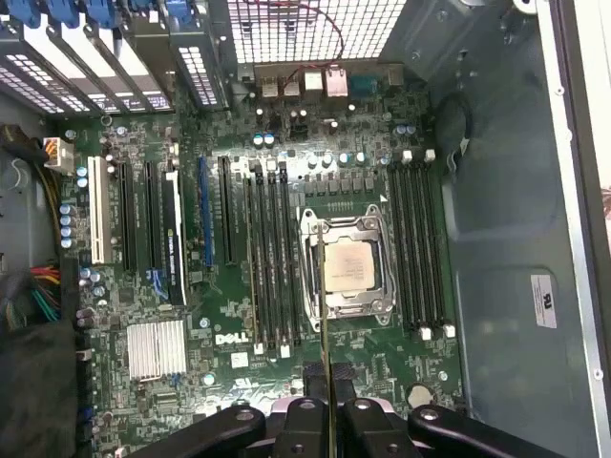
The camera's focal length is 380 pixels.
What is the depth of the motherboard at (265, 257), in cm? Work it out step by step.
Physical size ~ 30.6 cm
Opposite edges: (79, 283), (445, 233)
Apparent size = sqrt((445 - 79)**2 + (283 - 233)**2) = 369 px
Distance from the camera = focal length * physical size / apparent size = 380 * 30.6 / 369 = 31.5 cm
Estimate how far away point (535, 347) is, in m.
0.23
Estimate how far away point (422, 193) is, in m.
0.33
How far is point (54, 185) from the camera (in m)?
0.30
